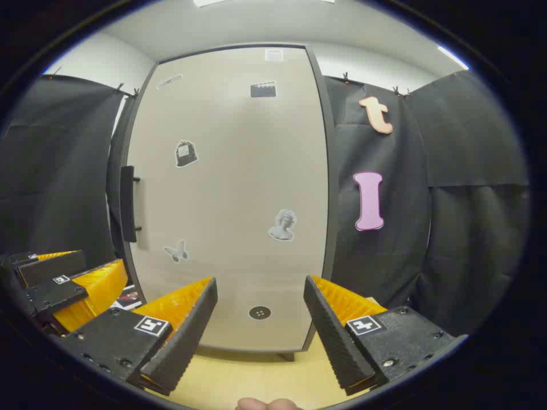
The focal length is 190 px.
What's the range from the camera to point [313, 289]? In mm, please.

about 121 mm

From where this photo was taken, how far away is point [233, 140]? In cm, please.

about 27.6 cm

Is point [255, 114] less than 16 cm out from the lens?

no

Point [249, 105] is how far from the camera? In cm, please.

about 27.2 cm

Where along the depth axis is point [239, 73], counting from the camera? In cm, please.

about 26.8 cm

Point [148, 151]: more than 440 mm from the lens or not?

no

